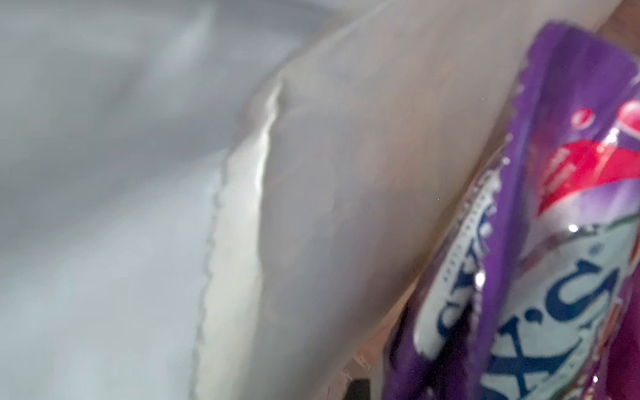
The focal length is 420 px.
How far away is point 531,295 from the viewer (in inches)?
2.84

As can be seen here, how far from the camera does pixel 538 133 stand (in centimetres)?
6.7

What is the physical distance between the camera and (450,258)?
0.076 m

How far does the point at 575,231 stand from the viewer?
6.7cm

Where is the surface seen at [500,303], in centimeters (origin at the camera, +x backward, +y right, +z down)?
(-7.3, 3.3, 1.7)

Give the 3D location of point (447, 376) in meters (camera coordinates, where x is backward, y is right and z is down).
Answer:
(-0.079, 0.025, 0.031)

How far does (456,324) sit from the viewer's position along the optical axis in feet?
0.253

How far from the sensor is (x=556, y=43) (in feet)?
0.213

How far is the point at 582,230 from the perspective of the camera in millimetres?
67

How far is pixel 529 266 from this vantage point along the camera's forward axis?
0.072m

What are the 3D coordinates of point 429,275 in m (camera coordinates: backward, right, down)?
(-0.081, 0.022, 0.014)

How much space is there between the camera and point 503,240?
0.231 feet
